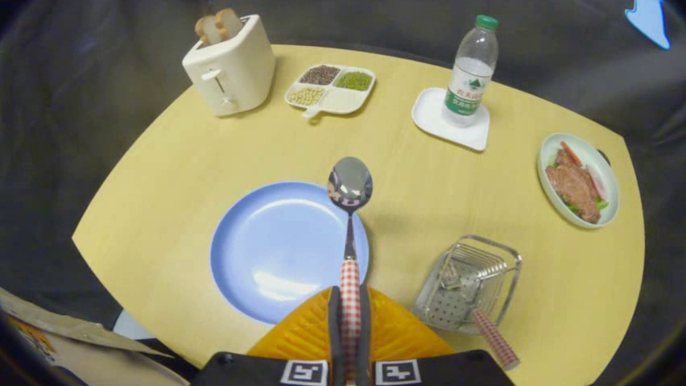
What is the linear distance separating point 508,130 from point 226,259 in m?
0.529

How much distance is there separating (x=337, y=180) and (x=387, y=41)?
56.0 centimetres

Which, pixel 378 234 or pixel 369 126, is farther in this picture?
pixel 369 126

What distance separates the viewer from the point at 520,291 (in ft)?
0.887

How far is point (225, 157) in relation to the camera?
430 mm

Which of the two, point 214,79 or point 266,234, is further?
point 214,79

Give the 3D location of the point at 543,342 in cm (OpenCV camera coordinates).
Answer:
(26.9, 24.0, 21.9)

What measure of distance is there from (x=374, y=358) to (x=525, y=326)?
1.024ft

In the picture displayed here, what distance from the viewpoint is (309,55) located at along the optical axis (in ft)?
1.922

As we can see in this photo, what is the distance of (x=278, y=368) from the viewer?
64 mm

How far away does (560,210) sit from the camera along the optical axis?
0.307 metres

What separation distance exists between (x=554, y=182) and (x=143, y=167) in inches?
30.61

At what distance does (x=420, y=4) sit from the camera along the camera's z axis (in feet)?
1.398

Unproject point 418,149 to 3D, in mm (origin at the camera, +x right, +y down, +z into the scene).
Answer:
(120, -79, 404)

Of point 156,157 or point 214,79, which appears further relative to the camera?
point 156,157

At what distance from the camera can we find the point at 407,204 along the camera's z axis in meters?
0.357

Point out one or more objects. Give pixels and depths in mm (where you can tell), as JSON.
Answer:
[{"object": "food dish", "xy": [578, 180], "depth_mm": 304}, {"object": "toaster", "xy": [229, 68], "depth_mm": 371}, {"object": "fork", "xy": [488, 325]}, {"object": "blue plate", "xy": [271, 247], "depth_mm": 333}, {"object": "wire holder", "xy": [468, 280]}, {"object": "spoon", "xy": [349, 209]}]

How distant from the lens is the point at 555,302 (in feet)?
0.816
